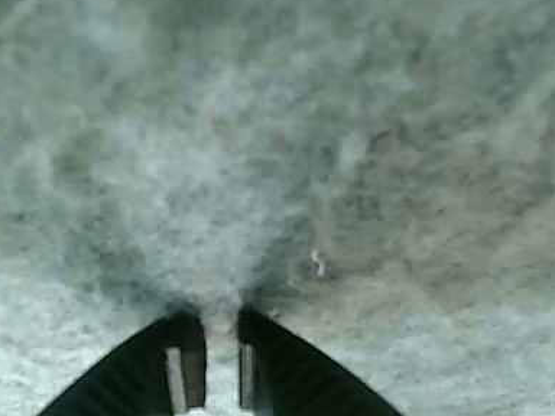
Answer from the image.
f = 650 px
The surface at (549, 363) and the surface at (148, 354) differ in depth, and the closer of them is the surface at (148, 354).
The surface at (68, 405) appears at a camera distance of 0.089m.
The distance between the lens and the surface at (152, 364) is 0.097m.
